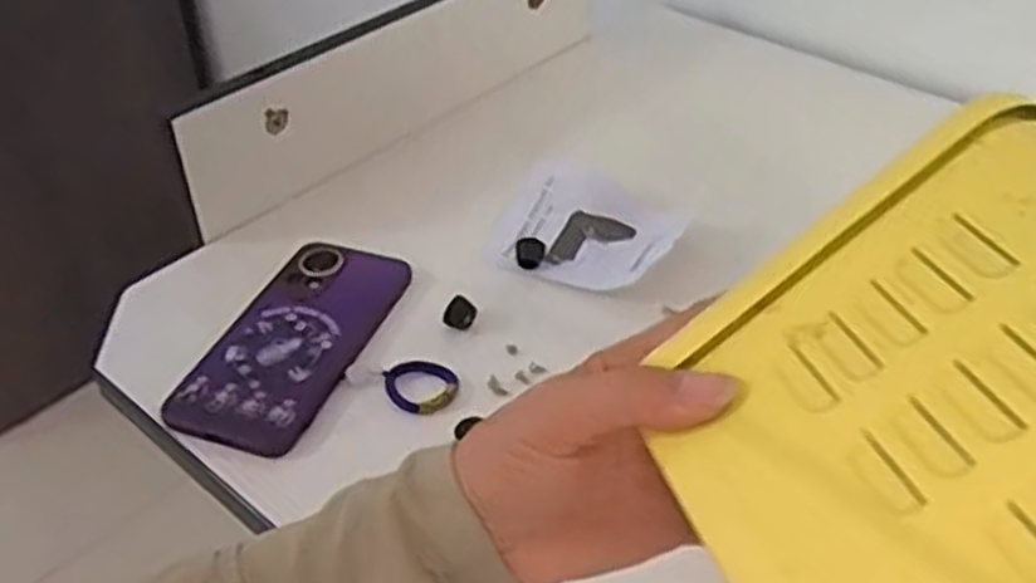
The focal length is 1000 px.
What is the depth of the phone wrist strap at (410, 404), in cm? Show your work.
Edge pixels: (384, 387), (459, 387)
True span parallel to the image plane ≈ 4.1 cm
Span in pixels = 459 - 384 = 75 px
Distance from the camera = focal length × true span / span in pixels = 1000 × 4.1 / 75 = 54.7 cm
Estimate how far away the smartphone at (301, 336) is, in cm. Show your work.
Edge pixels: (362, 250), (216, 443)
True span parallel to the image plane ≈ 13.7 cm
Span in pixels = √((362 - 216)² + (443 - 250)²) = 242 px
Distance from the camera = focal length × true span / span in pixels = 1000 × 13.7 / 242 = 56.6 cm
